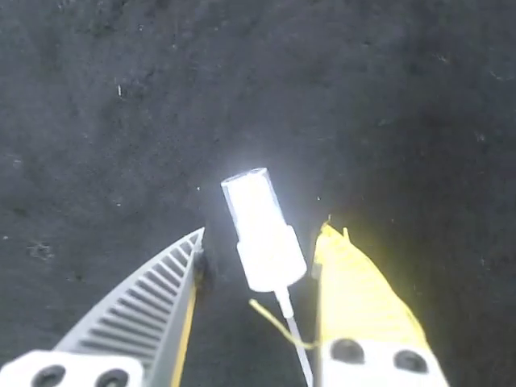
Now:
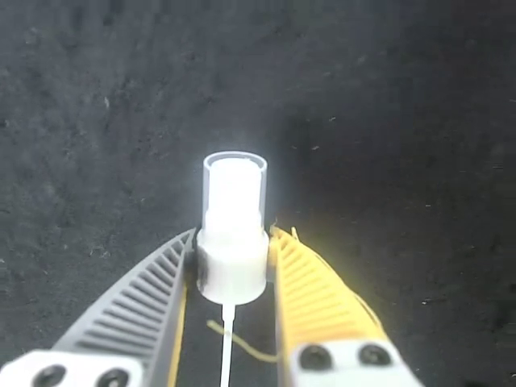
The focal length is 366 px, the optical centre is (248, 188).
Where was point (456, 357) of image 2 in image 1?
out of view
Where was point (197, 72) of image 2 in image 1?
[225, 87]
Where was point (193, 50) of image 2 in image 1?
[228, 65]
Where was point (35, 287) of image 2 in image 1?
out of view
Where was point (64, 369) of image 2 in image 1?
on the gripper
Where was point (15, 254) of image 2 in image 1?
out of view
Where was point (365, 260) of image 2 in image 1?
hidden
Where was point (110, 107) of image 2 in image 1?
[121, 94]
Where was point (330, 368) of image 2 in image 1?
moved
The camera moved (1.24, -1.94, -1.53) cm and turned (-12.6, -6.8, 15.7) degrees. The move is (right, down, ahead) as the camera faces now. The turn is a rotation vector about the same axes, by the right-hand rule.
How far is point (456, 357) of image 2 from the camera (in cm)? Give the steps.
In image 1: out of view, so can't triangulate
Depth ≈ 20.9 cm
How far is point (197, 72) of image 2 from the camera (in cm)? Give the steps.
In image 1: (225, 87)
Lens distortion: small
With the camera's turn undone = (225, 87) rotated by (12.6, 6.8, -15.7) degrees = (228, 0)
Parallax in y = 0 − 72 = -72 px
Pixels from centre = 0 − 188 = -188 px
Depth = (focal length × move down − pixels from centre × move ahead) / parallax = (366 × (-1.94) − (-188) × (-1.53)) / (-72) = (-710.04 − 287.64) / (-72) = -997.68 / (-72) = 13.9 cm
